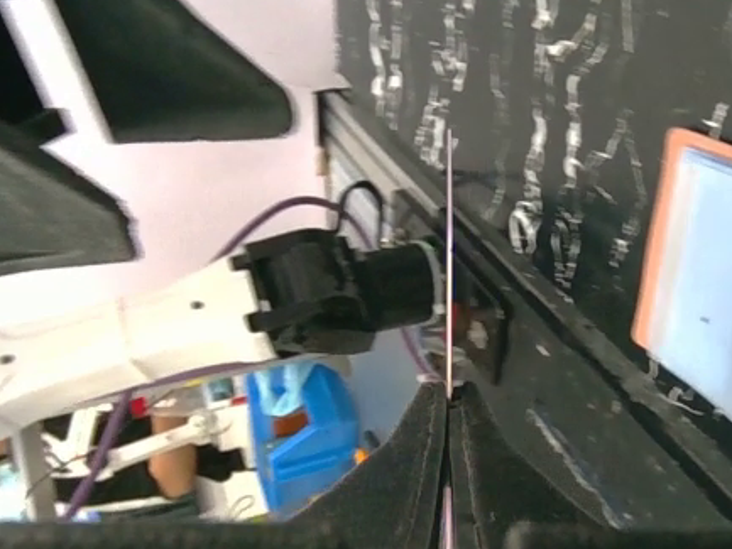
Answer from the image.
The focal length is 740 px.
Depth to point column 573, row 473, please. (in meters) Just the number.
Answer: 0.431
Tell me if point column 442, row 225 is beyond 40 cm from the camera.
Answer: yep
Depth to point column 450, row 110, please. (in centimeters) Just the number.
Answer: 50.8
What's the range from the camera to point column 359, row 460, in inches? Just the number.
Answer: 35.1
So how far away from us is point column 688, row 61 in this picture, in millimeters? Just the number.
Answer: 284
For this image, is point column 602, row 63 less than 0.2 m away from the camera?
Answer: nope
